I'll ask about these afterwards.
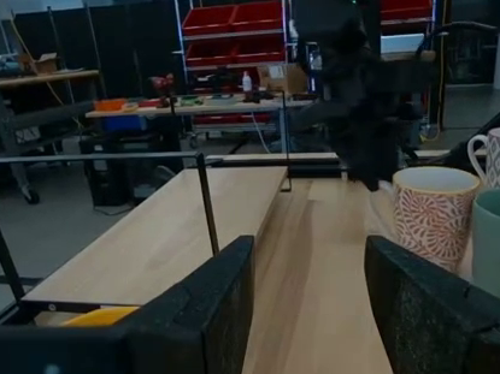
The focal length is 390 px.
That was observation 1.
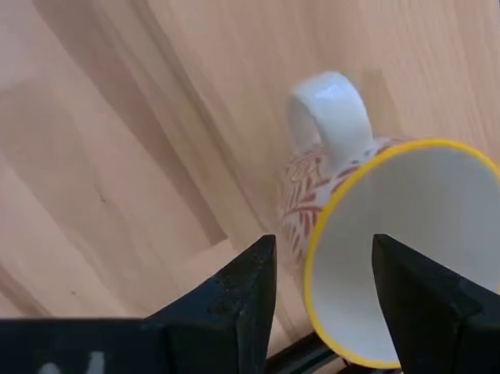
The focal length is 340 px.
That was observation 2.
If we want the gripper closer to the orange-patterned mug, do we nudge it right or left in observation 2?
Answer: right
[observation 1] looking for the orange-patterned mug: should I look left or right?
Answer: right
